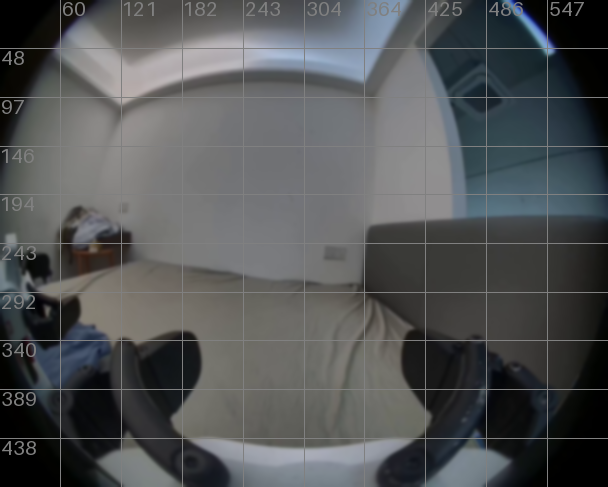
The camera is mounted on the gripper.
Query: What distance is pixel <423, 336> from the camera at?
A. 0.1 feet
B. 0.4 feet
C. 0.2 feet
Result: C
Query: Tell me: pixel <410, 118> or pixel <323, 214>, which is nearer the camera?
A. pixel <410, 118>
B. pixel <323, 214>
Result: A
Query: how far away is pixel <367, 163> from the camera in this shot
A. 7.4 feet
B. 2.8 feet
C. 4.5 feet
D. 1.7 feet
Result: C
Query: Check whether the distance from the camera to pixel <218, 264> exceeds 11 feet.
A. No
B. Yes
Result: A
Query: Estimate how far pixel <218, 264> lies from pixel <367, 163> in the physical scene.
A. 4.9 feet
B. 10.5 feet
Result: A
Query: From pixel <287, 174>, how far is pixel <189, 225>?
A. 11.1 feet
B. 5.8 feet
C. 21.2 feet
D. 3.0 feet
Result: D
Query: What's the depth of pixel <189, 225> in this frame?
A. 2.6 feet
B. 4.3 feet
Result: B
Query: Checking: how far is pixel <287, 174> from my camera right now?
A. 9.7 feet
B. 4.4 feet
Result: B
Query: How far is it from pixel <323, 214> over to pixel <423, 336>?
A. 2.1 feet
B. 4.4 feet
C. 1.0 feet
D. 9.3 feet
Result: B
